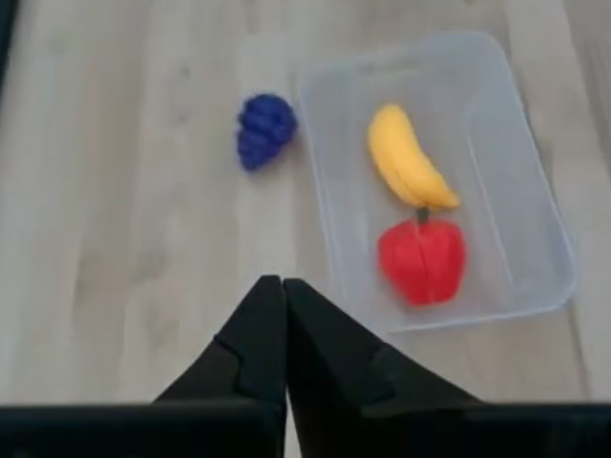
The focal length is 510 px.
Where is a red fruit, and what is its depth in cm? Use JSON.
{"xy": [421, 245], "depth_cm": 32.1}
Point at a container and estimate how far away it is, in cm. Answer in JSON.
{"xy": [443, 77], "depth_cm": 41.3}
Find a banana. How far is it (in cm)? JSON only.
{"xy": [409, 172], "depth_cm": 36.0}
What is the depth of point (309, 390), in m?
0.08
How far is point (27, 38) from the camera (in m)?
0.52
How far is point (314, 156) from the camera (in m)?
0.41
